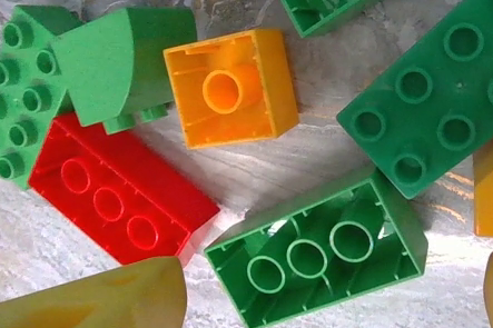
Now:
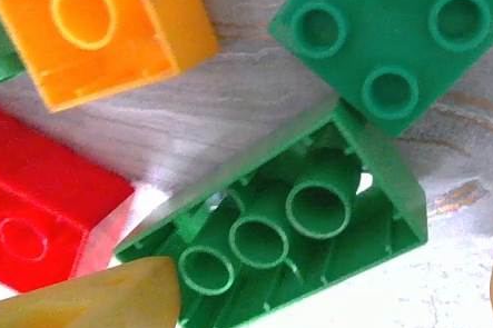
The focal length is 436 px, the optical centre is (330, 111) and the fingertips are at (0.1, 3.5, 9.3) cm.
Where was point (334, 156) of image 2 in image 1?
[367, 206]
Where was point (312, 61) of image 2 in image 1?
[362, 143]
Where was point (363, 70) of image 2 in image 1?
[393, 153]
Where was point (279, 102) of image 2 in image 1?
[333, 163]
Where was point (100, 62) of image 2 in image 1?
[225, 122]
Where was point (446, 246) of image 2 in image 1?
[441, 288]
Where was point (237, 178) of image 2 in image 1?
[301, 211]
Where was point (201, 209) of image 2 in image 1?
[270, 230]
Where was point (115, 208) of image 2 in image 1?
[207, 220]
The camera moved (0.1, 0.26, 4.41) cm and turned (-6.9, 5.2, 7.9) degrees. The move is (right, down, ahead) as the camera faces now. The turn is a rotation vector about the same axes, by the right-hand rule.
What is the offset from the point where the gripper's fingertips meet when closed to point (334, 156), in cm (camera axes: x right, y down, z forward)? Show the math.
Same point in image 1: (367, 206)
Lens distortion: small
Without the rotation = (367, 206) rotated by (6.9, -5.2, -7.9) degrees = (336, 149)
Disparity in y = 149 - 156 = -7 px, too small to triangulate
Depth: about 9.3 cm
Right of the camera = (x - centre x) * depth / focal length = (334 - 330) * 9.3 / 436 = 0.1 cm
Down from the camera = (y - centre y) * depth / focal length = (156 - 111) * 9.3 / 436 = 1.0 cm
Offset = (right, down, depth) - fingertips = (0.1, 1.0, 9.3) - (0.1, 3.5, 9.3) = (0.0, -2.5, 0.0) cm
Is that point where the fingertips would close? no
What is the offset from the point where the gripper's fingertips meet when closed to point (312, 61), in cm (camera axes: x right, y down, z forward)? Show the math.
Same point in image 1: (362, 143)
Lens distortion: small
Without the rotation = (362, 143) rotated by (6.9, -5.2, -7.9) degrees = (323, 89)
Disparity in y = 89 - 61 = 28 px
Pixels from centre = 89 - 111 = -22 px
Depth = (focal length * move down - pixels from centre * move ahead) / disparity = (436 * 0.26 - (-22) * 4.41) / 28 = (113.36 - (-97.02)) / 28 = 210.38 / 28 = 7.5 cm
Right of the camera = (x - centre x) * depth / focal length = (312 - 330) * 7.5 / 436 = -0.3 cm
Down from the camera = (y - centre y) * depth / focal length = (61 - 111) * 7.5 / 436 = -0.9 cm
Offset = (right, down, depth) - fingertips = (-0.3, -0.9, 7.5) - (0.1, 3.5, 9.3) = (-0.4, -4.4, -1.8) cm
Is that point where the fingertips would close? no
